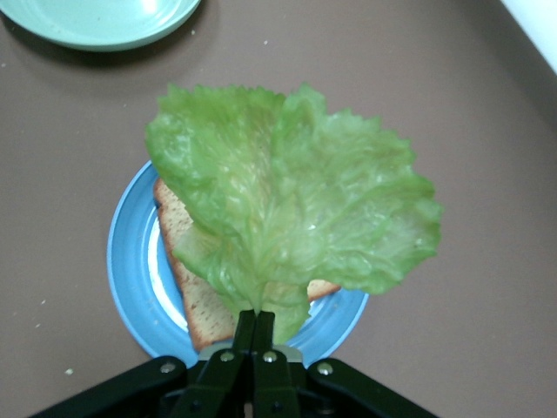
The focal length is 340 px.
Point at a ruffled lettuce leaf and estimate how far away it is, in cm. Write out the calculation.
Location: (298, 193)
Endpoints: (184, 235), (393, 131)
Size in pixels = sqrt((393 - 184)^2 + (235 - 131)^2) = 233 px
Physical size ≈ 10.5 cm
Distance from the camera = focal length * physical size / size in pixels = 340 * 10.5 / 233 = 15.3 cm
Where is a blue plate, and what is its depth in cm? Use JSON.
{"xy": [145, 292], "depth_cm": 23.9}
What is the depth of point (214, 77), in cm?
31.6
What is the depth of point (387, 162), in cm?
14.6
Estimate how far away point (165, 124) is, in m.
0.150
